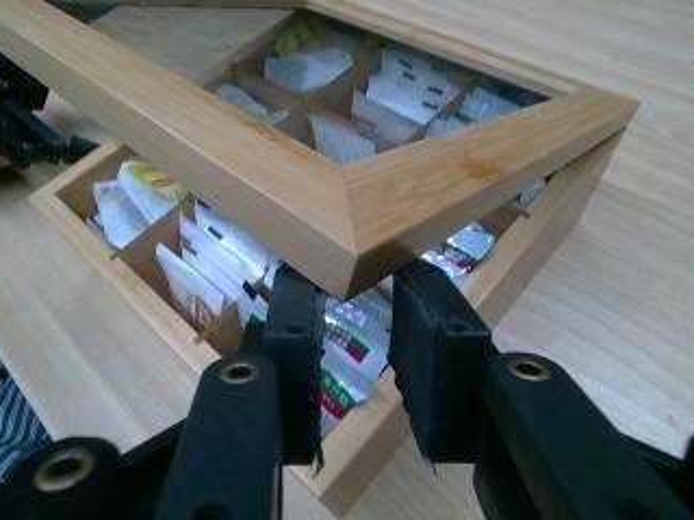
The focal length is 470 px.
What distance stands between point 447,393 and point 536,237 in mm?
158

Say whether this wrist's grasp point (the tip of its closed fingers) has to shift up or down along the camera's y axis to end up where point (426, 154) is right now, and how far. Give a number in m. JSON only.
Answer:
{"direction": "up", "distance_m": 0.035}

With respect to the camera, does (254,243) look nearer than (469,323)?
No

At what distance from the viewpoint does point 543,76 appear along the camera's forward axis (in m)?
0.251

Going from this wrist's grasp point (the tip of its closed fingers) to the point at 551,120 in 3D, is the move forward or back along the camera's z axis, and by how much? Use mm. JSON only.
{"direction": "forward", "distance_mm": 83}

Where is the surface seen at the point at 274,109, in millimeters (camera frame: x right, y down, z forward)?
(-46, -94, 292)

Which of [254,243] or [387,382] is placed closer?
[387,382]

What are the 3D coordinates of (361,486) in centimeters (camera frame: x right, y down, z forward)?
(0.6, 10.2, 21.3)

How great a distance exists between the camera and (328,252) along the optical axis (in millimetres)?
86

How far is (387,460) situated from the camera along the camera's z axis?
0.753 feet

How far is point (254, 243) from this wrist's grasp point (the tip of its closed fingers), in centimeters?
12.5

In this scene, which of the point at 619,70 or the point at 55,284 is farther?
the point at 619,70

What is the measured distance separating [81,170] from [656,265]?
1.102 ft

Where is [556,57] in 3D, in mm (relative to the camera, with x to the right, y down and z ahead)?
(171, -166, 396)

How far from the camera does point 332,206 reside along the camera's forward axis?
0.091 meters

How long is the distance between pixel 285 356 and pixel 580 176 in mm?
204

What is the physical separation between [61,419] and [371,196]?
25.2 cm

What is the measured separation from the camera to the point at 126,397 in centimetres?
26.0

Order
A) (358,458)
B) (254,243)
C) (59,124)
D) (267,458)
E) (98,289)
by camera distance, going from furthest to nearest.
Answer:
(59,124) > (98,289) > (254,243) > (358,458) > (267,458)

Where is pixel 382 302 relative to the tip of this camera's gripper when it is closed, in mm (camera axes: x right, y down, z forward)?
(14, 11, 89)

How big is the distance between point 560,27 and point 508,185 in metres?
0.357

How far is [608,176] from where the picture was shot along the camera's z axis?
32.3 cm

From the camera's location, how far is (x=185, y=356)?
0.625ft

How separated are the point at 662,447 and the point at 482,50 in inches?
8.74

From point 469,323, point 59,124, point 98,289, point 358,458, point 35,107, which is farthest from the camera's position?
point 59,124

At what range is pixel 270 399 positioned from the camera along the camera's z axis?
0.203 ft

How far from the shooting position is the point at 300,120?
272mm
